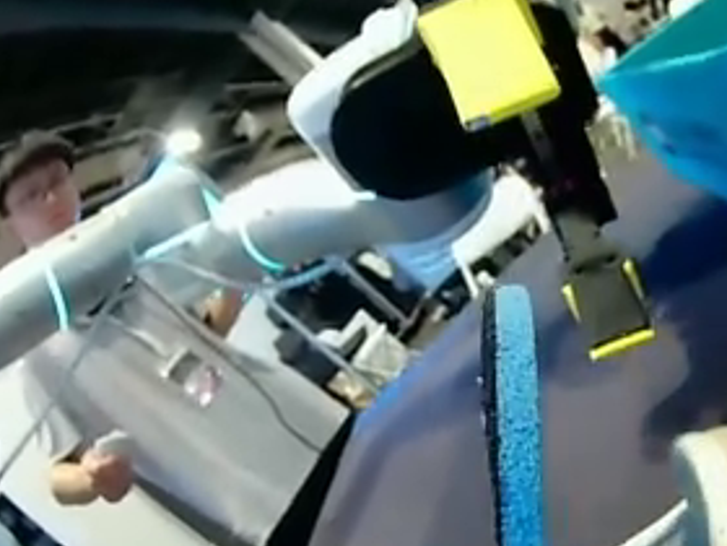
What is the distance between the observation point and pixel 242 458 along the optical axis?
0.940 meters

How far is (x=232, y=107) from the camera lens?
722.5 cm

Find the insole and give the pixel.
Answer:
(515,435)

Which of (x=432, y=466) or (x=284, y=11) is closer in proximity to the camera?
(x=432, y=466)

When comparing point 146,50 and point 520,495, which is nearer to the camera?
point 520,495

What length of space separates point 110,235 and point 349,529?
45.2cm

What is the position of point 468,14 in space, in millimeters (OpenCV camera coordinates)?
(21, -65, 124)

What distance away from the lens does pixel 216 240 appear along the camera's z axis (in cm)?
62.2

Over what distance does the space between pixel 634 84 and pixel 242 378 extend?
86.2 centimetres

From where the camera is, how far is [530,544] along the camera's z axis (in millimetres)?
69

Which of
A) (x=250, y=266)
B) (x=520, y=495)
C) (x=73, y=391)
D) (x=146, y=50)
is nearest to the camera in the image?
(x=520, y=495)

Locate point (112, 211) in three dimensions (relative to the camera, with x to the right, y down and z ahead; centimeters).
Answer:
(-32.2, -9.0, 64.4)

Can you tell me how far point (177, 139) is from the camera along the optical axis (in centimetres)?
704.6

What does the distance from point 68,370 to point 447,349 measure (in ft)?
2.200

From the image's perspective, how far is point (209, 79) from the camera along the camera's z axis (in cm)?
683.0

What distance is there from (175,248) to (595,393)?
0.511 meters

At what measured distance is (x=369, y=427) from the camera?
848 millimetres

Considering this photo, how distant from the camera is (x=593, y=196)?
21.6 centimetres
